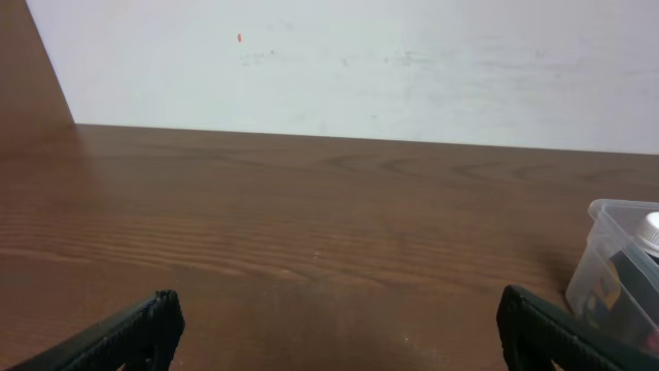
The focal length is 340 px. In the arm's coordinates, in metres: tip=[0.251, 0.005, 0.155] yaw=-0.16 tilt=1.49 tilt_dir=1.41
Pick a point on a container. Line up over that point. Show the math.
Container: pixel (612, 294)
Spot straight below the gripper: below the picture
Error right in the picture: about 0.214 m
Error up in the picture: about 0.107 m
Picture right, in the arm's axes = (cos(yaw), sin(yaw)) = (cos(-0.16), sin(-0.16)) = (0.987, -0.159)
Picture up, in the arm's axes = (-sin(yaw), cos(yaw)) = (0.159, 0.987)
Move = error right * picture right + error up * picture up = 0.214 * (0.987, -0.159) + 0.107 * (0.159, 0.987) = (0.228, 0.072) m
Target = tip + move = (0.251, 0.005) + (0.228, 0.072) = (0.479, 0.077) m
Length of the move = sqrt(0.228^2 + 0.072^2) = 0.239 m
Lined up before moving (within 0.02 m)? 0.239 >= 0.02, so no
